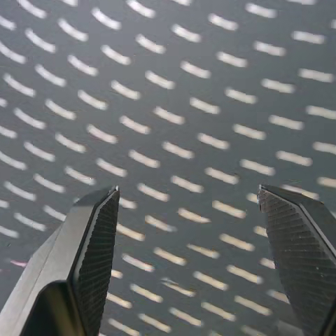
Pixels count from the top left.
- From the pegboard located at (224,84), how far is the surface at (33,55)?
- They're about 12.2 centimeters apart.
- So how far away from us is the surface at (227,274) in this picture?
- It's roughly 16.7 centimeters from the lens.
- Please estimate how far the surface at (163,47) lies from the surface at (146,52).
- Around 1.1 centimeters, point to point.
- Estimate the camera's range to the pegboard located at (224,84).
- About 16.2 centimeters from the camera.
- Distance of the surface at (95,21) relative to the surface at (227,274)?
- 17.6 centimeters or so.
- How far is the surface at (163,47) from me, looking through this camera?
- Its depth is about 16.6 centimeters.
- Say whether the surface at (77,98) is located less than 7 centimeters from the camera that shot this.
- no
